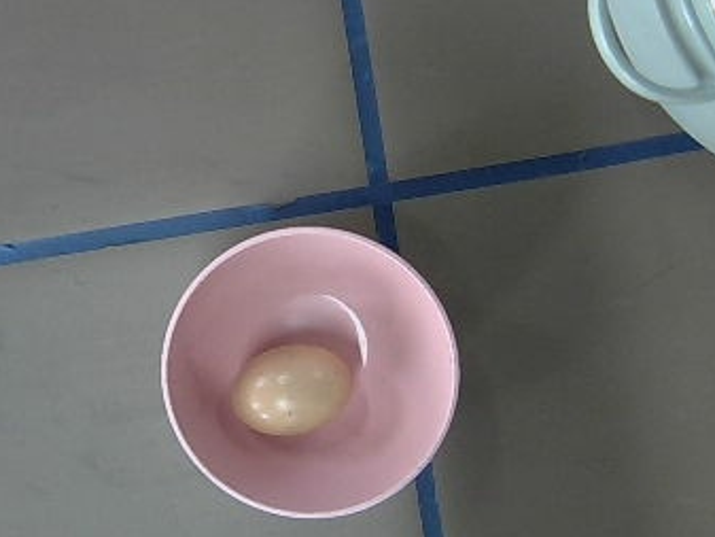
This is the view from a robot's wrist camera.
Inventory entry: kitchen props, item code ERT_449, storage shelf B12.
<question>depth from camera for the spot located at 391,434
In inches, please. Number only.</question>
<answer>18.7</answer>
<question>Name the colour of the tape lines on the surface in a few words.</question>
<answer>Dark blue.</answer>
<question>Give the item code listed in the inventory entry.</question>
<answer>ERT_449</answer>
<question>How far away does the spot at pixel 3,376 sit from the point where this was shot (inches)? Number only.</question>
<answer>19.7</answer>
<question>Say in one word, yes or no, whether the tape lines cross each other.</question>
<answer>Yes</answer>
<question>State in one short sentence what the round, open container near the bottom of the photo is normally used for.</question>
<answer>It is normally used for holding or serving food.</answer>
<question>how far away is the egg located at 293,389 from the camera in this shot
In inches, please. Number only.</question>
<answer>18.2</answer>
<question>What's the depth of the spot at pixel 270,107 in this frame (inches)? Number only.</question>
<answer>18.9</answer>
